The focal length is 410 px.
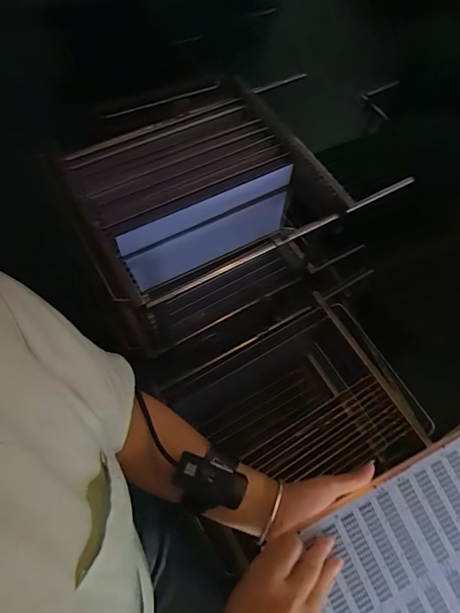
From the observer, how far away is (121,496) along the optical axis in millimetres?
300

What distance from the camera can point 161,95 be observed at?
1.09 meters

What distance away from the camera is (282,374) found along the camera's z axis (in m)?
1.07

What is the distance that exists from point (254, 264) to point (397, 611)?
2.191ft

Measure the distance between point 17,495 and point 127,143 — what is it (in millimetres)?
678

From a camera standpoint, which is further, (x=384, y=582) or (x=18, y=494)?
(x=384, y=582)

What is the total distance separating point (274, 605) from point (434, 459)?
9.84 inches

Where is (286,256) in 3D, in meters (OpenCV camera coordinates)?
(0.132, -0.116, 0.953)

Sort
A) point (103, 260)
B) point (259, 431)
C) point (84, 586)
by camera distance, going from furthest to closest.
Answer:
point (259, 431) > point (103, 260) > point (84, 586)

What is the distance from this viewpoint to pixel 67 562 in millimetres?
246

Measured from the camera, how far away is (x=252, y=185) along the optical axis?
774 mm

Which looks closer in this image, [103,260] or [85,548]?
[85,548]

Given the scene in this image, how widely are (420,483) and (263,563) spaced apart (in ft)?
0.68

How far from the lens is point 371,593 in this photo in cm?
42.2

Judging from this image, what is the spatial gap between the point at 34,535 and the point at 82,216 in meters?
0.54

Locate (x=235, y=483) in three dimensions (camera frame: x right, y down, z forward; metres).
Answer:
(0.005, 0.170, 0.394)

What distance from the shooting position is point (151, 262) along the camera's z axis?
2.569ft

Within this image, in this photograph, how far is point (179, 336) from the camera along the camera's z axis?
86.9 centimetres

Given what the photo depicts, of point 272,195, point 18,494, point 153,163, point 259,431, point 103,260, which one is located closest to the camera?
point 18,494

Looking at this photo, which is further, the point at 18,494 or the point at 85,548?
the point at 85,548

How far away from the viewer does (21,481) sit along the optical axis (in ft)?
0.76

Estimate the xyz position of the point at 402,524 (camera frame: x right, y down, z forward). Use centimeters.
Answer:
(18.8, 23.8, 44.8)

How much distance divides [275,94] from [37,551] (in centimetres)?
221.7
